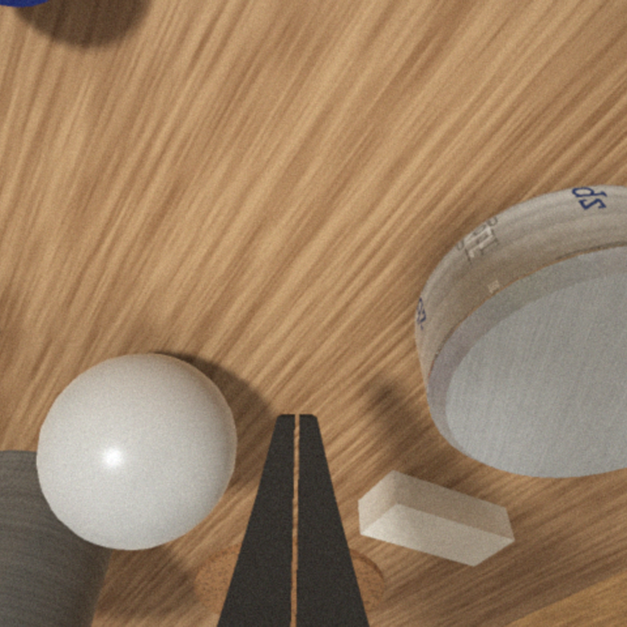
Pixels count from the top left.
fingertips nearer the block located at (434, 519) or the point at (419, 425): point at (419, 425)
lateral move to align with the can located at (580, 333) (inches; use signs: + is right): +2.6
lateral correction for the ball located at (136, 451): left
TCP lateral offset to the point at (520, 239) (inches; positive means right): +2.1
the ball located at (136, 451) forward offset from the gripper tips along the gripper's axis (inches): 0.6
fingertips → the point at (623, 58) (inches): 4.3
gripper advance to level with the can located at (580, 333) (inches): 0.9
